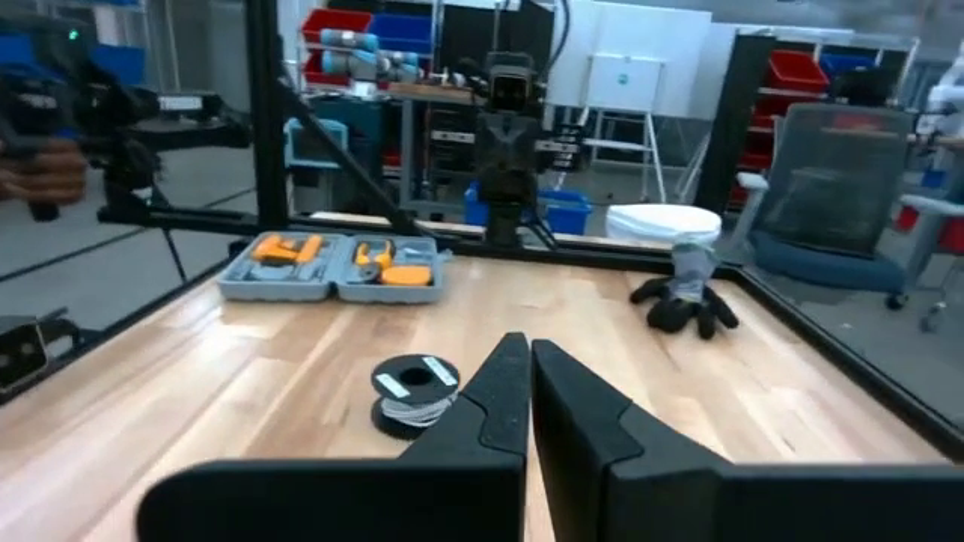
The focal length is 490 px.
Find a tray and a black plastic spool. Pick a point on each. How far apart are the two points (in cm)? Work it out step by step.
Tray: at (306, 285), depth ≈ 54.4 cm
Black plastic spool: at (402, 368), depth ≈ 38.0 cm
Offset across the image ≈ 14.8 cm
Depth offset = 54.4 - 38.0 = 16.4 cm
Distance = √(offset across the image² + depth offset²) = √(14.8² + 16.4²) = 22.1 cm
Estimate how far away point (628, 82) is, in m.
4.496
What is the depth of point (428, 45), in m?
3.797
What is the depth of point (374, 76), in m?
2.395
